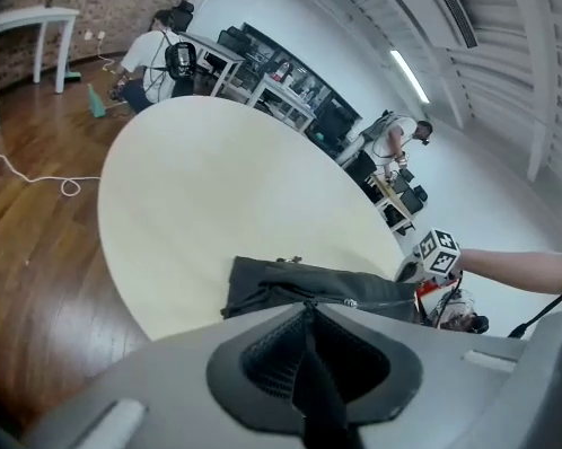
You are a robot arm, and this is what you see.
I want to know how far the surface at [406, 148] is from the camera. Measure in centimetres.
About 327.7 centimetres
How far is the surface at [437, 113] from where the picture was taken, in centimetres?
About 260.0 centimetres
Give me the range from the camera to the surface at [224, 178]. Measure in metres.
About 0.315 metres
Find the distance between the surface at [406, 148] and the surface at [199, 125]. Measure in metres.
About 4.670 metres
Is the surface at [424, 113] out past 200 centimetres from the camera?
Yes
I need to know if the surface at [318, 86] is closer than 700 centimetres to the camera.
Yes
